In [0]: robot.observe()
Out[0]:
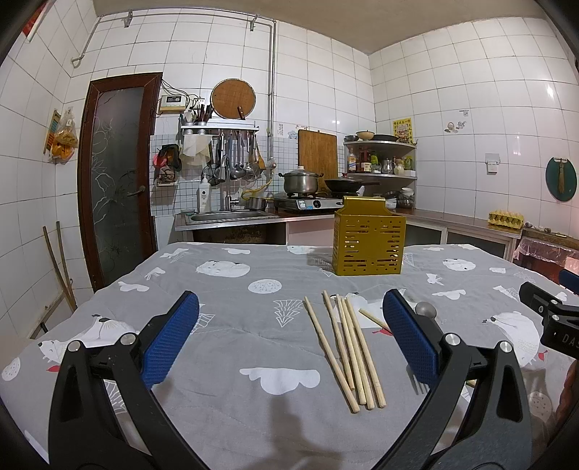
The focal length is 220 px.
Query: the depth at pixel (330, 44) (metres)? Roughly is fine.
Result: 1.8 m
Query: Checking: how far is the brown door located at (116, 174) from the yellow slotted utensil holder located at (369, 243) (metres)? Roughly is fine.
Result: 1.7 m
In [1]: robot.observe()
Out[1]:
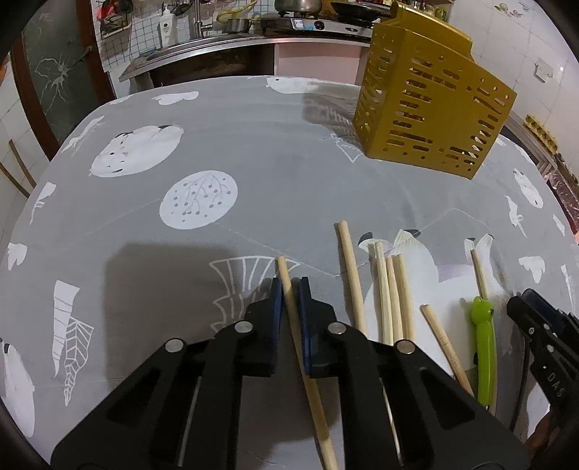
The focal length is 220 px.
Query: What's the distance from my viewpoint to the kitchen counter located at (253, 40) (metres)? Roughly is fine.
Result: 0.6 m
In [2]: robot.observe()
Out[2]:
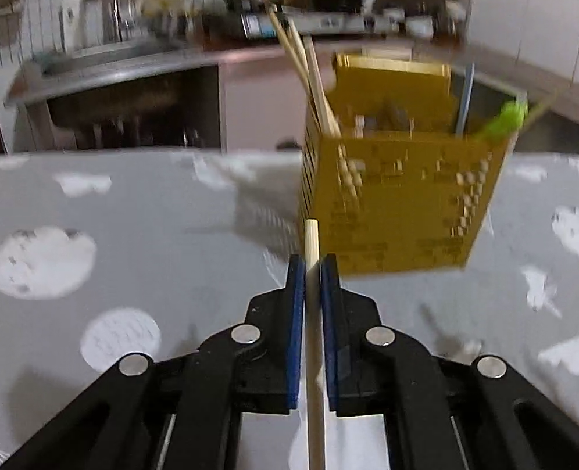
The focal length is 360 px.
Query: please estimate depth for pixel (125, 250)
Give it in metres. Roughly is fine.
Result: 0.3 m
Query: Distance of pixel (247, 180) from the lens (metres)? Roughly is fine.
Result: 0.4 m
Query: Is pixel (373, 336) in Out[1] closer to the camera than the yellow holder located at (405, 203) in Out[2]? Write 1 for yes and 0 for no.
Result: 1
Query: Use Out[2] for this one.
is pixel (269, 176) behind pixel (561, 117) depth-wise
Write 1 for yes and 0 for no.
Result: 0
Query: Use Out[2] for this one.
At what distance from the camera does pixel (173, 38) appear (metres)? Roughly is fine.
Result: 1.1 m
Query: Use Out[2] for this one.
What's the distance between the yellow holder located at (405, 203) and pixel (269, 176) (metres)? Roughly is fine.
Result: 0.2 m
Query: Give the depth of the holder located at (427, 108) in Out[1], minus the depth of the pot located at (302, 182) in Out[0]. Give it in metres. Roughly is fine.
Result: -1.4 m
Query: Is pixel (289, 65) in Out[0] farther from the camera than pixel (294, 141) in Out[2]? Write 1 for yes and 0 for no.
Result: 1
